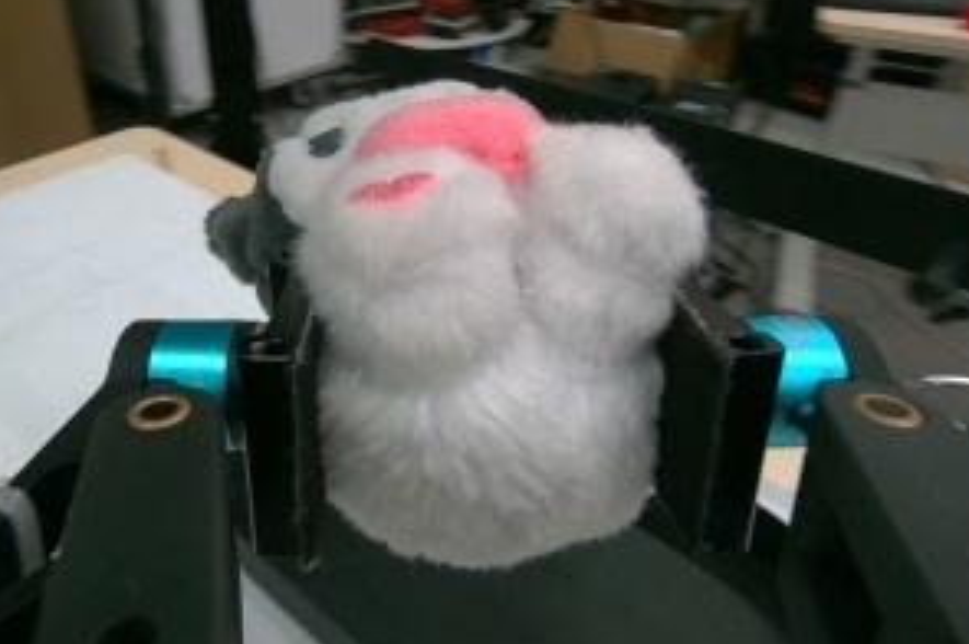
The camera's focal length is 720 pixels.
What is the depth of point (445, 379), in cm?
8.1
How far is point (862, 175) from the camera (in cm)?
19.3
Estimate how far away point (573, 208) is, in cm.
8.3
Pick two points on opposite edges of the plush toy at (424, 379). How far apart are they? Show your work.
Physical size ≈ 6.0 cm
Edge pixels: (390, 545), (486, 92)
Apparent size = √((486 − 390)² + (545 − 92)²) = 463 px
